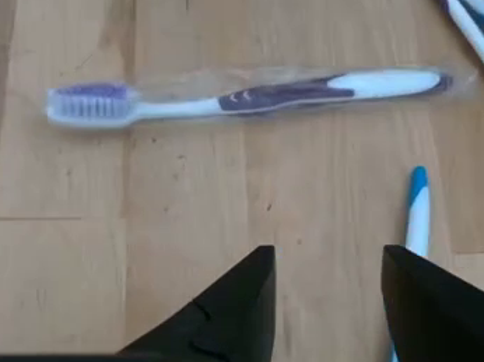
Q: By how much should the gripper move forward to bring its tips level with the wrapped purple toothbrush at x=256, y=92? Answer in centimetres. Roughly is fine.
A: 10
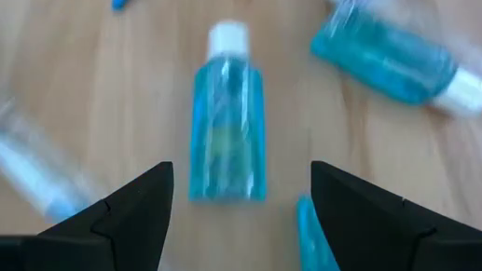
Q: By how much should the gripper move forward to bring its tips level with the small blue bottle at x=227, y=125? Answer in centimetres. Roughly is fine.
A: 3
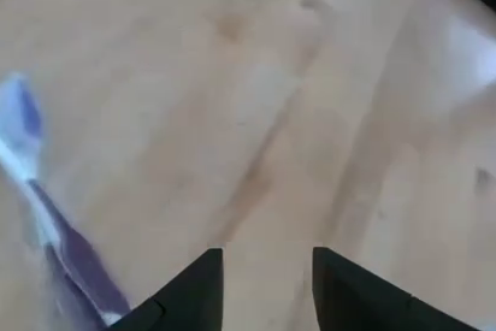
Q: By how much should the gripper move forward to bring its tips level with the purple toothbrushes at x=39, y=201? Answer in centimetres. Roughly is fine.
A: 4
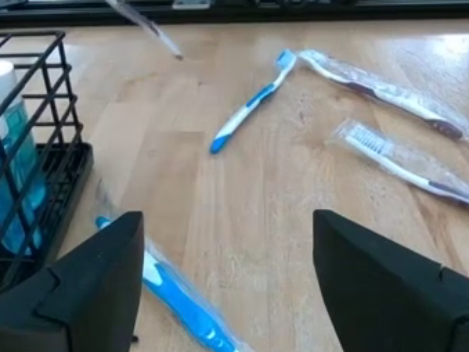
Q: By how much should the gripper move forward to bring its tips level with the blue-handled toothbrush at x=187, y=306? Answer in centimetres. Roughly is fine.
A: 8
